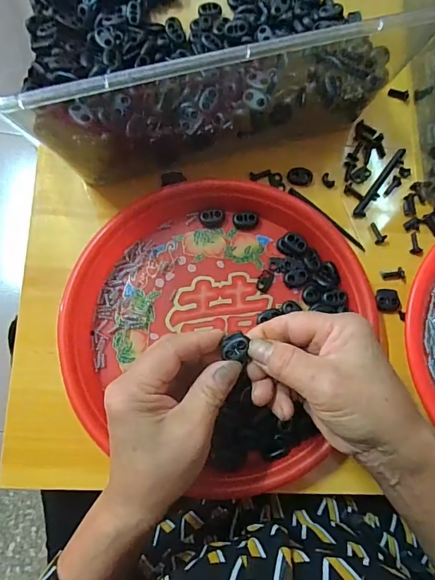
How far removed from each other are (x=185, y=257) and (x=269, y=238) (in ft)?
0.24

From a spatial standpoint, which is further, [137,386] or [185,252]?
[185,252]

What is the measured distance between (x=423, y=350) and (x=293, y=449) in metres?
0.13

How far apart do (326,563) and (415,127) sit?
1.172 ft

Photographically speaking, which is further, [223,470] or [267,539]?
[223,470]

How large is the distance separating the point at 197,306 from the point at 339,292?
0.12m

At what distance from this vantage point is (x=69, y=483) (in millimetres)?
346

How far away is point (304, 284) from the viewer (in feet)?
1.14

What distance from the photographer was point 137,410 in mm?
236

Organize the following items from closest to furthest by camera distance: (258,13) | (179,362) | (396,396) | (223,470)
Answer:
(396,396) → (179,362) → (223,470) → (258,13)

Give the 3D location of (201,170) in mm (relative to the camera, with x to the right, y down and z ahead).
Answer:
(-13, -103, 371)

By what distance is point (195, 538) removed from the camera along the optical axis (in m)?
0.32

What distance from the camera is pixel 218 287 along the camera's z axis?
35.1 centimetres

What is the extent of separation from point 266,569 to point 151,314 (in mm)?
198

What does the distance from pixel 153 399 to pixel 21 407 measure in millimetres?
154

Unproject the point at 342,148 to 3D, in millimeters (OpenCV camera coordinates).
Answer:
(112, -125, 376)

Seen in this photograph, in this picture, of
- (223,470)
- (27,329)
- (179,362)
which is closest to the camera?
(179,362)

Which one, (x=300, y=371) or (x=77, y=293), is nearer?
(x=300, y=371)

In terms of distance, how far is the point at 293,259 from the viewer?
35.2cm

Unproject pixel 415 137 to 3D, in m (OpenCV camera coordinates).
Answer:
(0.179, -0.138, 0.380)

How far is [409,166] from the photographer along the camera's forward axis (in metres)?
0.37

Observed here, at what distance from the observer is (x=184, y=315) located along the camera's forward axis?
1.134ft

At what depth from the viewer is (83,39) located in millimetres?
352
